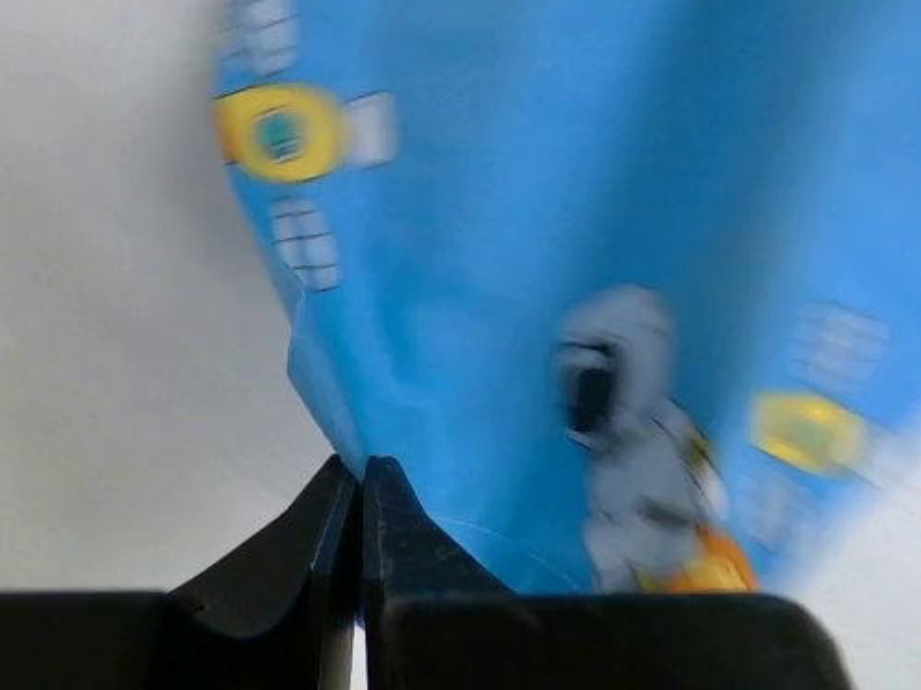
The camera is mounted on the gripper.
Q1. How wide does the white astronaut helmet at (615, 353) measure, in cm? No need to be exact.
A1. 3 cm

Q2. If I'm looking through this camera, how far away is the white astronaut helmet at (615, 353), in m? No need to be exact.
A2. 0.20 m

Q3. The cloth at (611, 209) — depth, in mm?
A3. 185 mm

